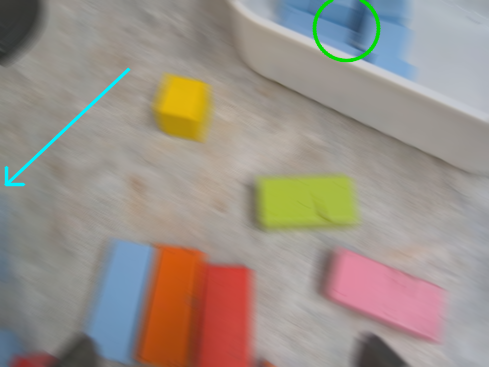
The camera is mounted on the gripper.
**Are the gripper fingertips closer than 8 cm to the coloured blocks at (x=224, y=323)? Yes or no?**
no

